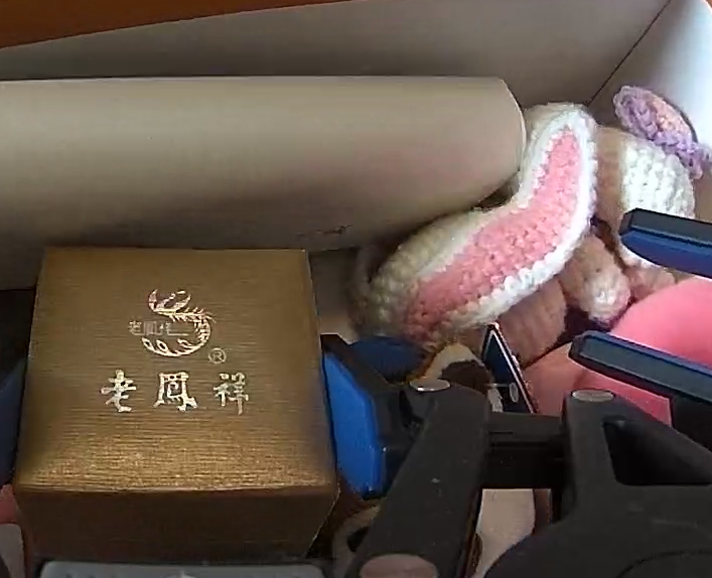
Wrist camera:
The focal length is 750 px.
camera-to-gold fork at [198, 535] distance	no gold fork in view
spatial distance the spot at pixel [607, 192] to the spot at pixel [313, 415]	4.5 inches
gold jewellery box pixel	[170, 379]
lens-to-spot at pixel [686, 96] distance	9.4 inches
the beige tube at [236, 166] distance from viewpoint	6.6 inches
